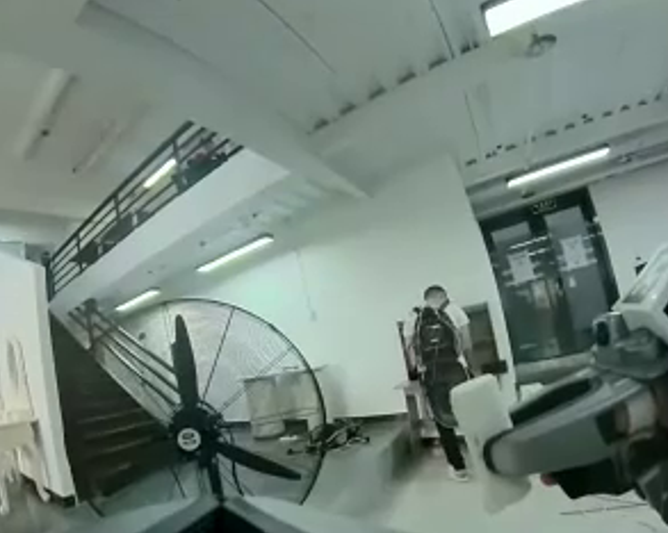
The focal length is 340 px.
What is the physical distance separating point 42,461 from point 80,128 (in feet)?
16.218

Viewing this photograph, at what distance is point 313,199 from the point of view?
145.66 inches

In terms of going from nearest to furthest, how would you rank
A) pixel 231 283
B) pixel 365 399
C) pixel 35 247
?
pixel 365 399
pixel 231 283
pixel 35 247

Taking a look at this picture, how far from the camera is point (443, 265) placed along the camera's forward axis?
11.011ft

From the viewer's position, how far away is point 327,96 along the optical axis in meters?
2.315

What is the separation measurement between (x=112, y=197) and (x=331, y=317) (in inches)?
121.70

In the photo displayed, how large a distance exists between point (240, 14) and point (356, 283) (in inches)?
100.43

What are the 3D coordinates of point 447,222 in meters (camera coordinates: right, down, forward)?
(1.065, -0.420, 3.389)

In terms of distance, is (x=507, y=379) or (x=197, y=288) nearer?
(x=507, y=379)

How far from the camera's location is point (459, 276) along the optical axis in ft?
10.862

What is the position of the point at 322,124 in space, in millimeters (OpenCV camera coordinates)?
(-48, -1057, 2589)

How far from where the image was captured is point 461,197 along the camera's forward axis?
3.381m

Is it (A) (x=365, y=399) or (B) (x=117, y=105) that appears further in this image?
(B) (x=117, y=105)

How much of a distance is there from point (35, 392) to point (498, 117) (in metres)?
4.521

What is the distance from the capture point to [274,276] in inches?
149.66

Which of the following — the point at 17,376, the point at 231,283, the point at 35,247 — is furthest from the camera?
the point at 35,247

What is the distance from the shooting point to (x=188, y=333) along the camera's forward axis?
0.883 meters

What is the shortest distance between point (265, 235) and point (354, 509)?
2.597 m

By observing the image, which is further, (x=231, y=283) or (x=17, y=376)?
(x=231, y=283)

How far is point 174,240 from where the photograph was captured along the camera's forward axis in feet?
10.100

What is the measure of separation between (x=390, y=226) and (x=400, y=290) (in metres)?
0.621

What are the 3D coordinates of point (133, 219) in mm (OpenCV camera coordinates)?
(-2355, -646, 3696)

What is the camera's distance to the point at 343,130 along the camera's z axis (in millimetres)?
2541
